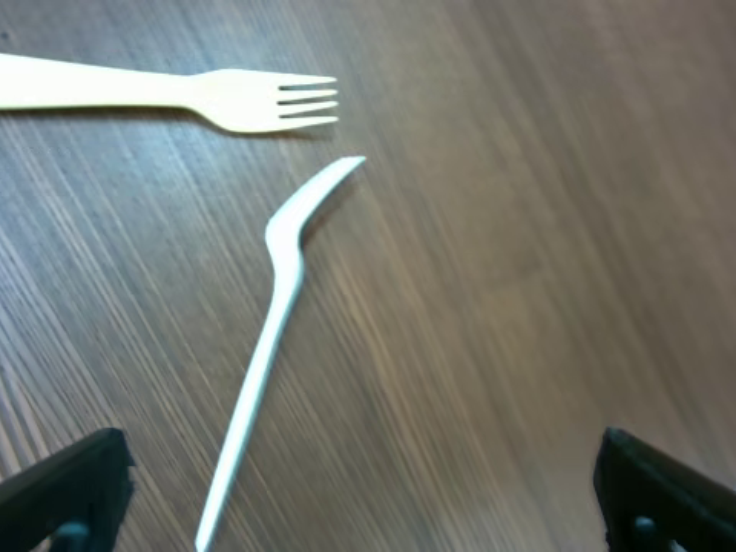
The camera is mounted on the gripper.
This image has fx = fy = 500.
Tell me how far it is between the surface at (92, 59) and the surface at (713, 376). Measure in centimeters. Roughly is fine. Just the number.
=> 33
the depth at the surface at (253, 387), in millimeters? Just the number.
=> 202
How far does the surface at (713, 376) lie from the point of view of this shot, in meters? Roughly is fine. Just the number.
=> 0.27
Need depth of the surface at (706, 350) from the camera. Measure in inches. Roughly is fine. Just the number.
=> 10
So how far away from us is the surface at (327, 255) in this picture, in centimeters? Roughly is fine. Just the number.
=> 21
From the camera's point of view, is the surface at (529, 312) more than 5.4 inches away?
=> yes
